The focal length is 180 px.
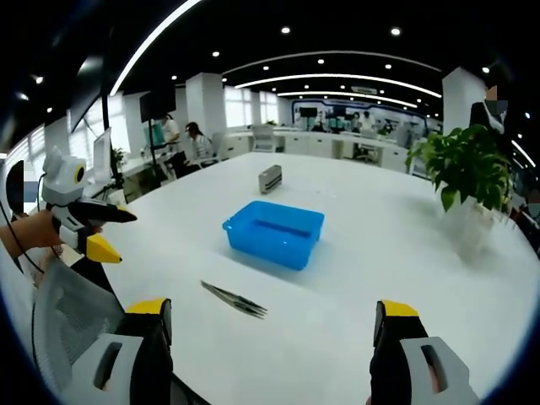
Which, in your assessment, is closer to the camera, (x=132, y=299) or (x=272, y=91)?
(x=132, y=299)

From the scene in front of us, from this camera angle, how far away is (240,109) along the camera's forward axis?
521.8 centimetres

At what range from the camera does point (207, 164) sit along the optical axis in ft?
7.275

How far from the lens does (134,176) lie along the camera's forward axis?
6.724 feet

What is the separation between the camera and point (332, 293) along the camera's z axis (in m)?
0.244

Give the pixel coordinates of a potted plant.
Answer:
(464,170)

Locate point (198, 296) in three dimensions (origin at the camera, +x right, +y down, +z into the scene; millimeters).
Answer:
(-116, 127, 244)

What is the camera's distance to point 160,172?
6.465 ft

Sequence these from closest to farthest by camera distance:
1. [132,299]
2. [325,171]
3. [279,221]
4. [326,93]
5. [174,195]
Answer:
[132,299], [279,221], [174,195], [325,171], [326,93]

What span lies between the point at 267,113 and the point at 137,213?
254.60 inches

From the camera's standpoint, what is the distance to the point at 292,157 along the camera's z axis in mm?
1066

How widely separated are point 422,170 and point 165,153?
11.551 feet

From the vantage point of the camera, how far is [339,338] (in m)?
0.177

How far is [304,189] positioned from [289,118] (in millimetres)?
6393

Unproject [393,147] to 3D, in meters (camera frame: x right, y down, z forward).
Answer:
(1.716, -0.977, 1.950)

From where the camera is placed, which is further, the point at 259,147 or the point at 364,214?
the point at 259,147

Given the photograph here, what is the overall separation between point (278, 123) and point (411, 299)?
6.690 m

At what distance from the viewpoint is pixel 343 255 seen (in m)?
0.314
